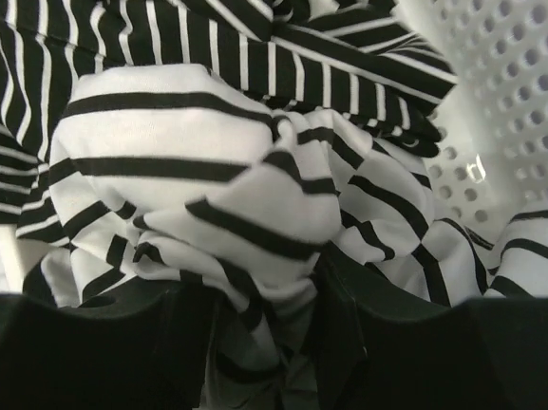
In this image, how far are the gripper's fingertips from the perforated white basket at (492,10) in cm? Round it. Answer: 19
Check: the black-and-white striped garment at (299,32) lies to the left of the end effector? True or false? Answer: false
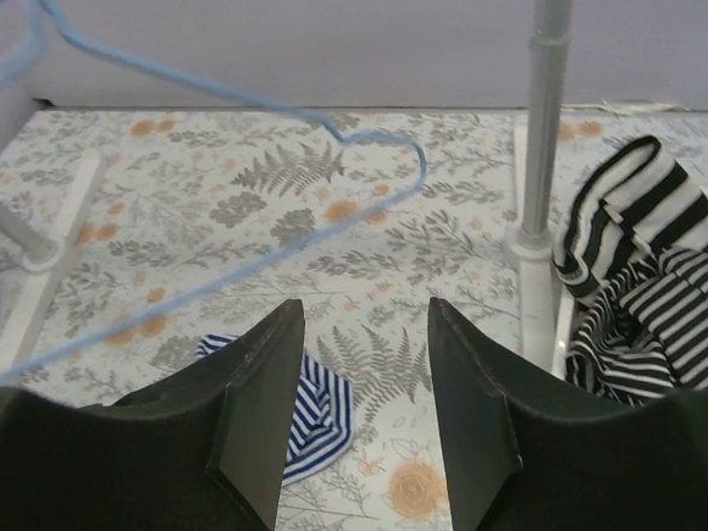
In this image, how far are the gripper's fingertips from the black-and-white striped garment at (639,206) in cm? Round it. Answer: 36
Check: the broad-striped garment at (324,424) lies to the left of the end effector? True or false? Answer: true
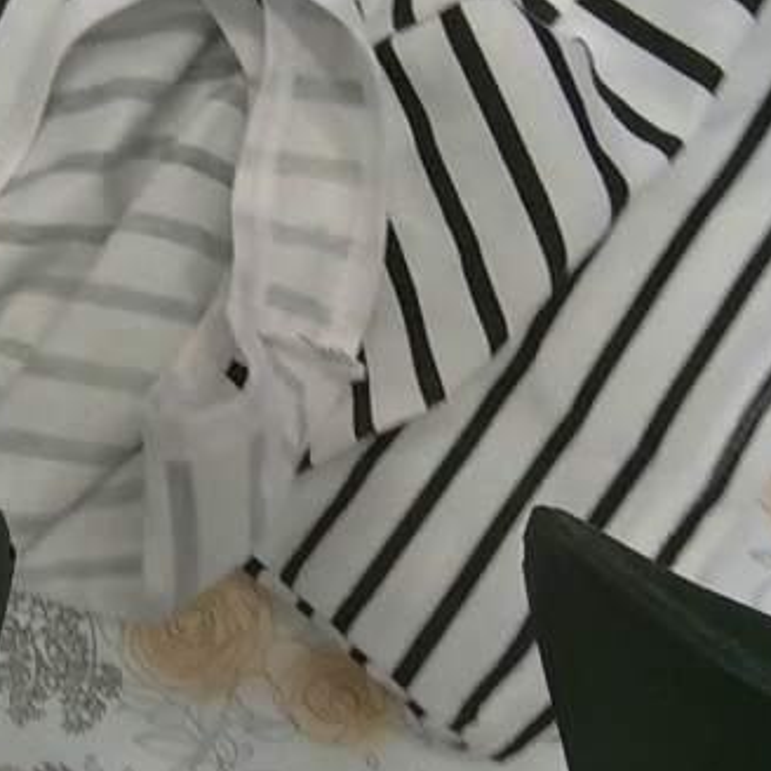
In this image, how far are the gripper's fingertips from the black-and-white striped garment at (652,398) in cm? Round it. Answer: 13
